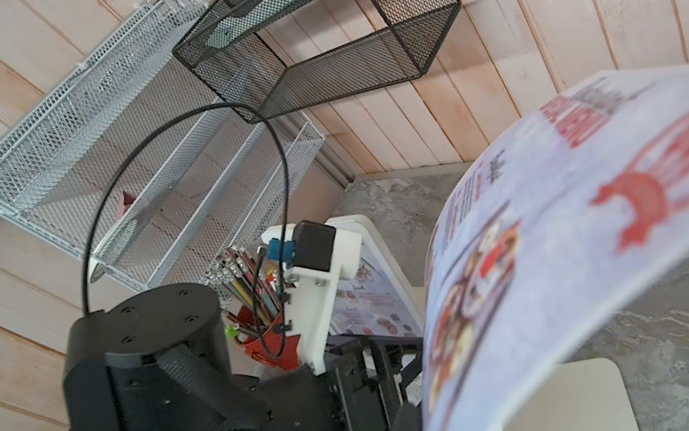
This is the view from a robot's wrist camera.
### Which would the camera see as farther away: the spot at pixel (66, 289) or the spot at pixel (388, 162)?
the spot at pixel (388, 162)

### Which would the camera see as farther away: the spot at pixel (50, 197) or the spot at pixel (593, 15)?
the spot at pixel (50, 197)

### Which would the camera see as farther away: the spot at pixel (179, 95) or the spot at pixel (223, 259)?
the spot at pixel (179, 95)

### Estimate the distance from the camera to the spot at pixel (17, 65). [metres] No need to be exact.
0.66m

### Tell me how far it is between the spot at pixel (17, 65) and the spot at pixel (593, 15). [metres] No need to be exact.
0.73m

